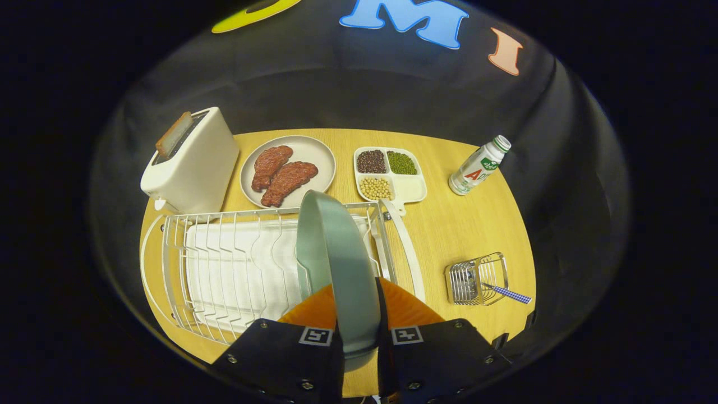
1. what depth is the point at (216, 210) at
25.9 cm
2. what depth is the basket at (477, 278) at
22.3 cm
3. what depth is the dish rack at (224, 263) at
23.5 cm
